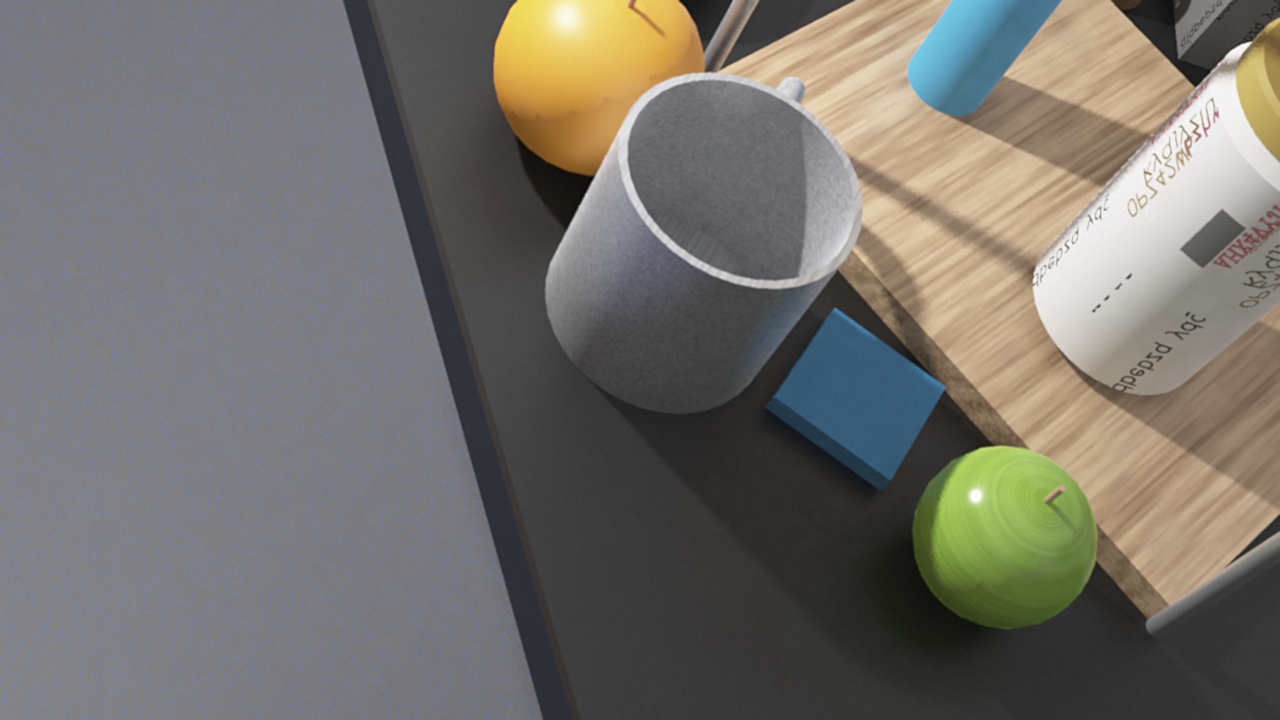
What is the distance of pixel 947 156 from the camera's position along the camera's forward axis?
0.72 meters

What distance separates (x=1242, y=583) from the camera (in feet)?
2.00

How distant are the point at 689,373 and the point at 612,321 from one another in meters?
0.03

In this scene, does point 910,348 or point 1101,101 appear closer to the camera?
point 910,348

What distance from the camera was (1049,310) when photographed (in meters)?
0.68

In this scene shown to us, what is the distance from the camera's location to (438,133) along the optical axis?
0.66m

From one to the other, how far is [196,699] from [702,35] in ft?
2.62

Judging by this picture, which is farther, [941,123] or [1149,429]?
[941,123]

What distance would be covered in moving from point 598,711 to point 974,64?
1.036 feet

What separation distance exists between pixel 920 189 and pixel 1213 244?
13.6 centimetres

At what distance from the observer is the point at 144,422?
1425 mm

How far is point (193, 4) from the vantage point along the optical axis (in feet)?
5.43

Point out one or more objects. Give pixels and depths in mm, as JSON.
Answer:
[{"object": "tile", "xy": [856, 399], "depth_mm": 652}]

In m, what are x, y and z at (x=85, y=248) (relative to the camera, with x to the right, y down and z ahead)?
(-0.475, -0.096, 1.487)

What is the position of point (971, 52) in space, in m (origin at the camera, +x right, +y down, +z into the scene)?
(0.135, -0.125, 0.707)

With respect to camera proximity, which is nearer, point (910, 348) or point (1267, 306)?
point (1267, 306)

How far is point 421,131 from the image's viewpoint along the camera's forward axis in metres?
0.66

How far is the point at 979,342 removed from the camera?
0.68 m
